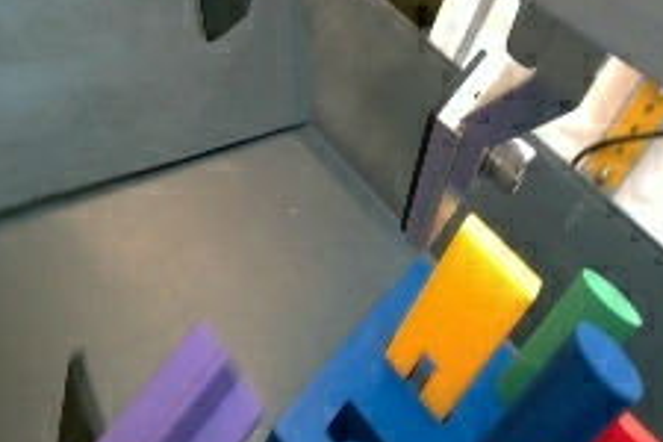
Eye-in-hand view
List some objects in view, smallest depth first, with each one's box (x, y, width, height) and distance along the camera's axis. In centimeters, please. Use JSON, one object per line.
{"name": "yellow block", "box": [386, 215, 156, 203], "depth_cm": 28.8}
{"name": "green cylinder", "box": [495, 268, 147, 136], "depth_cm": 30.7}

